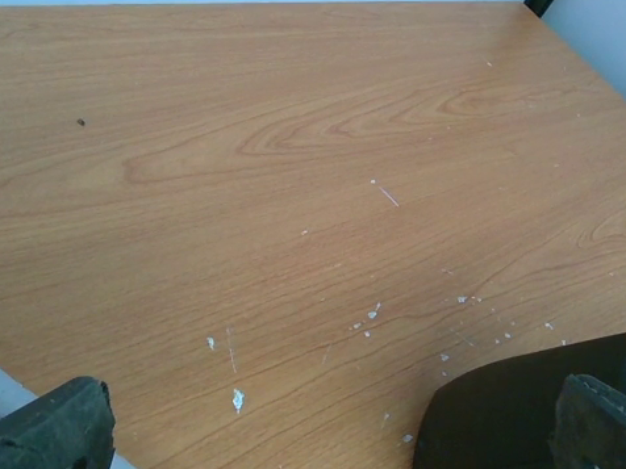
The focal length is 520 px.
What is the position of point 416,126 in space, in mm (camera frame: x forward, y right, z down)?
(513, 104, -109)

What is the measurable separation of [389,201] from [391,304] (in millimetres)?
101

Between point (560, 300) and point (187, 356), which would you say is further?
point (560, 300)

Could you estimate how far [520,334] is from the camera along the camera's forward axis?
0.400 m

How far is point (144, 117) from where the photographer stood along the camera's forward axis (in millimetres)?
407

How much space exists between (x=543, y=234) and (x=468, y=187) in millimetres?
84

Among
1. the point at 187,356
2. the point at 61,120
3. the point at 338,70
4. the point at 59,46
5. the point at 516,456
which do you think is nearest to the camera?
the point at 516,456

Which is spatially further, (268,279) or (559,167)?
(559,167)

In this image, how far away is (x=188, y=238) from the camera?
0.356m

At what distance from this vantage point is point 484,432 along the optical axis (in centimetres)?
26.5

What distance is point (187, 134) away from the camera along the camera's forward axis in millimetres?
411

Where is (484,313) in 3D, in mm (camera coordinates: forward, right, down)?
(401, 134, 62)

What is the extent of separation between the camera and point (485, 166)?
512 millimetres

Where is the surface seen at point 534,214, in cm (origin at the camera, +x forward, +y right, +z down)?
(49.2, 21.5, -1.9)

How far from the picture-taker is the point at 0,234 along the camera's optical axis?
0.316 metres

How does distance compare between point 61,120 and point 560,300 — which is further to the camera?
point 560,300

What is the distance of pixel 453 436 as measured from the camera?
28.7 centimetres

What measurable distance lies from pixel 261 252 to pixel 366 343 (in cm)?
9.7

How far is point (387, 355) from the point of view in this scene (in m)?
0.353

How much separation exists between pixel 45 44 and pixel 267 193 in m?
0.222

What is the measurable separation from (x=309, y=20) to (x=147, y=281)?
0.371 metres

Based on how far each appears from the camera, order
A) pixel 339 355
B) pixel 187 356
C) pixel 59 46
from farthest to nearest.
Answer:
pixel 59 46
pixel 339 355
pixel 187 356

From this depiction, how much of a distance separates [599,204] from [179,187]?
1.420ft
